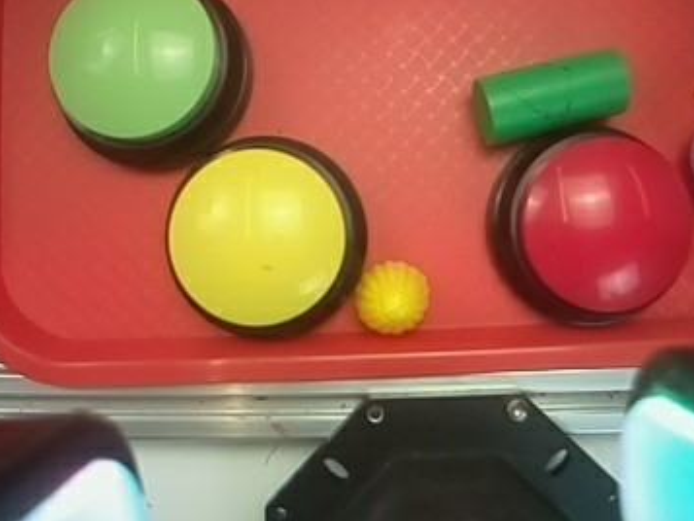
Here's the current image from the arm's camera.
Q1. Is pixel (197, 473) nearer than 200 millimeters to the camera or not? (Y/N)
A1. N

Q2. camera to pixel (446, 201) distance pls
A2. It's about 304 millimeters away.

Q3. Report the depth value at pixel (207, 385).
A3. It's roughly 320 millimeters from the lens.

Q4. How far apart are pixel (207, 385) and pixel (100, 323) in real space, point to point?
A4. It comes to 61 millimeters.

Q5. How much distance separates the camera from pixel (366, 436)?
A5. Around 297 millimeters.

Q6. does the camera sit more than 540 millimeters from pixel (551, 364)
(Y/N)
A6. N

